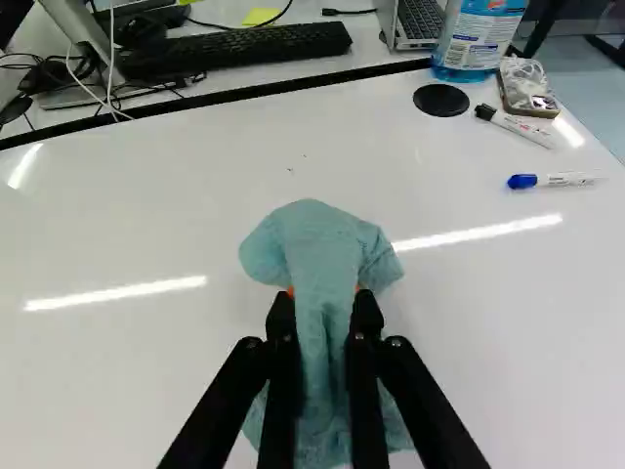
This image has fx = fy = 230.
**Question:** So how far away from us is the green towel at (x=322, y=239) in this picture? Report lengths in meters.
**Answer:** Looks like 0.150 m.

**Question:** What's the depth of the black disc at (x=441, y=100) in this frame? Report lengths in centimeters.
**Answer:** 37.9 cm, roughly.

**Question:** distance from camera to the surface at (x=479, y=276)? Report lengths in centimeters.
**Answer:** Close to 24.1 cm.

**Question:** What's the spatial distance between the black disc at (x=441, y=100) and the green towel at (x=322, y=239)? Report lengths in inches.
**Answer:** It comes to 15.0 in.

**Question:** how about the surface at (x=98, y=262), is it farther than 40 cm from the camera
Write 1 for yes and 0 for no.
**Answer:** 0

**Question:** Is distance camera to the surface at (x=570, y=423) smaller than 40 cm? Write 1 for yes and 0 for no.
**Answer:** 1

